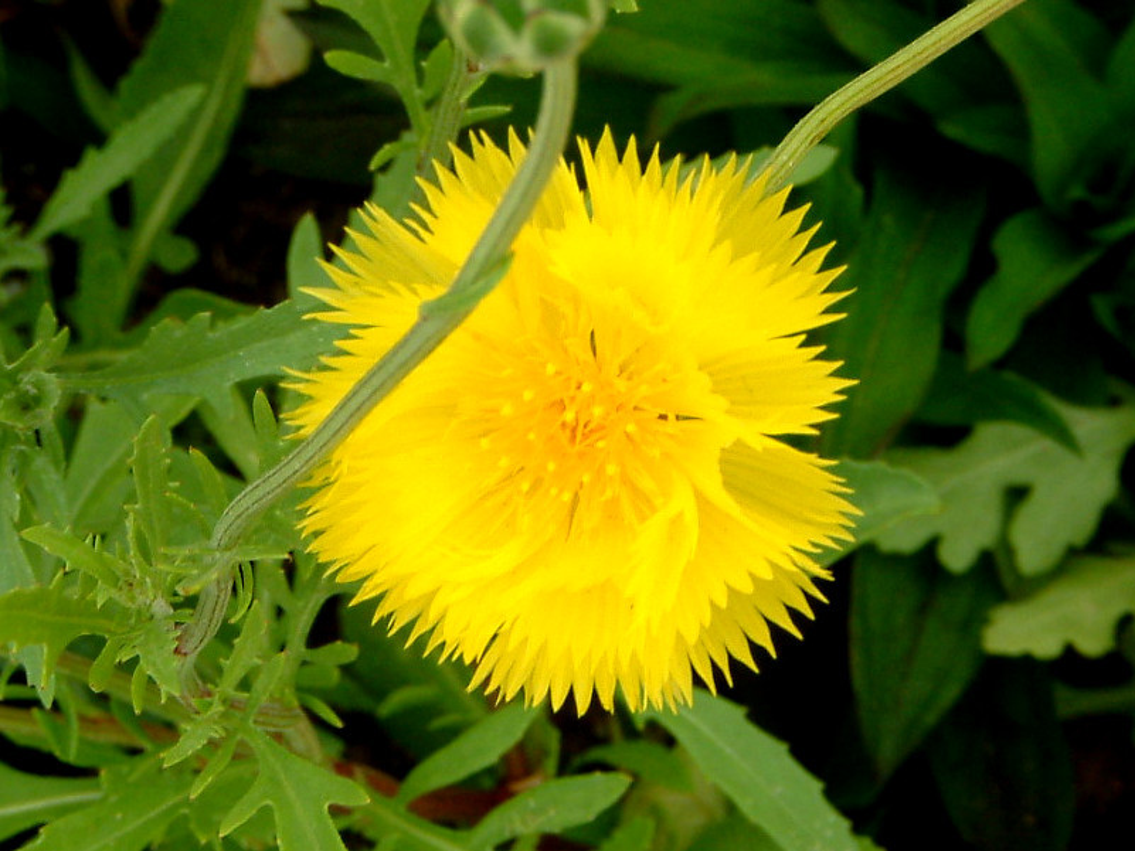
The light green leaf located at (x=210, y=358) and the hairy stem located at (x=398, y=354): distance? (Unit: cm)
Around 9.0 centimetres.

Does the camera see the light green leaf located at (x=210, y=358) from a shorter distance than the hairy stem located at (x=398, y=354)? True or false?
False.

Depth reading at the point at (x=818, y=687)? (Unit: cm)
Around 35.0 centimetres.

